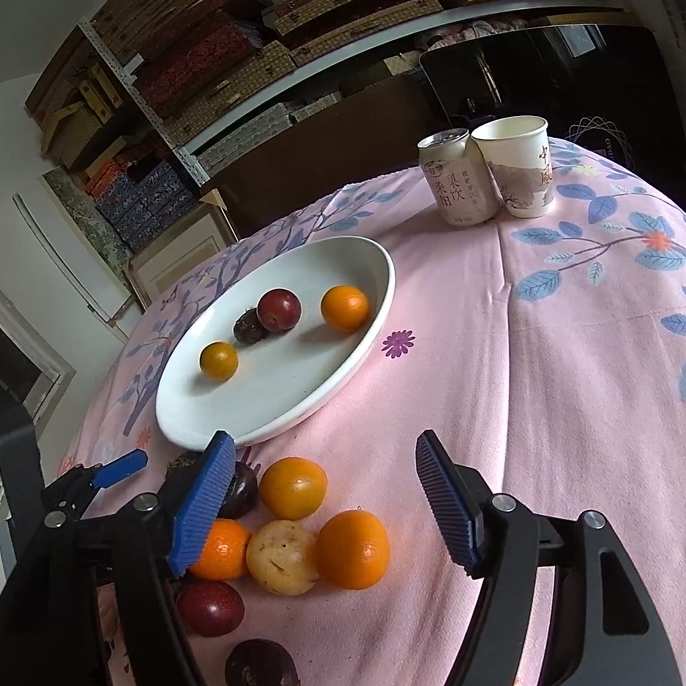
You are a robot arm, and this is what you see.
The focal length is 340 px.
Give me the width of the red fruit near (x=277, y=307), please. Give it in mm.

42

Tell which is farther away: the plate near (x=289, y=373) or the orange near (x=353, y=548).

plate

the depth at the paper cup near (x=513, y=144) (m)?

0.200

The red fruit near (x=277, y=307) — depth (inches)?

11.8

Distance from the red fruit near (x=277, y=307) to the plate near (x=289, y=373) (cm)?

6.5

